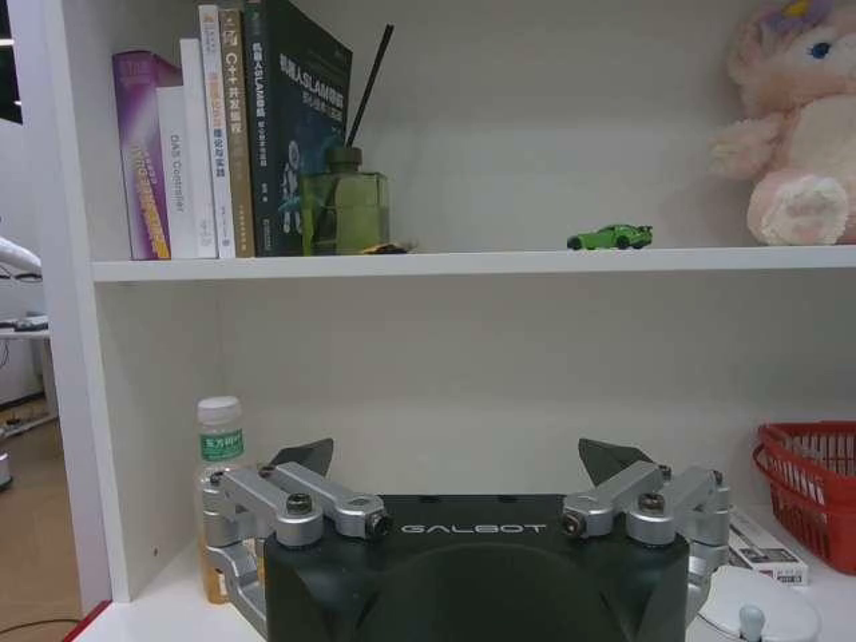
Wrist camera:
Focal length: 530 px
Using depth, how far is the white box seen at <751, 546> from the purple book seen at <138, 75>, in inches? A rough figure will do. 32 inches
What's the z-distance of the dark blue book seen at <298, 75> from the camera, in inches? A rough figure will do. 22 inches
